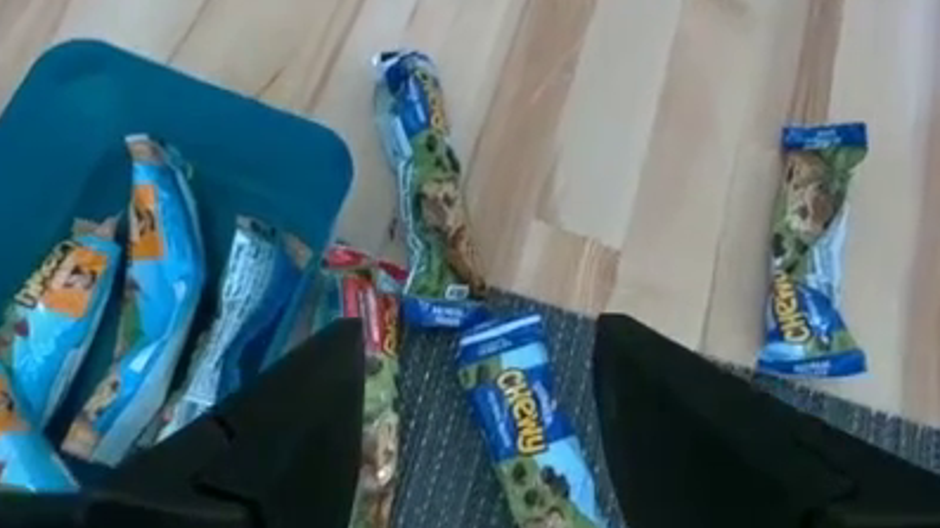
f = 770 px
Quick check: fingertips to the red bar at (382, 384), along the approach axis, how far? about 160 millimetres
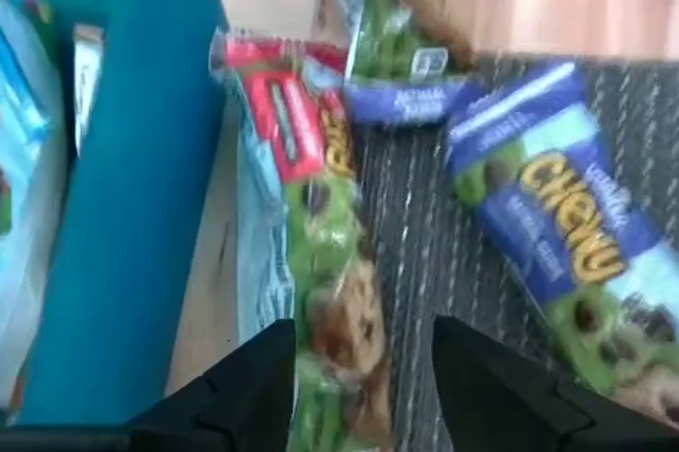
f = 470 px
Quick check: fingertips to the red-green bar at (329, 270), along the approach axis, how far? about 8 millimetres
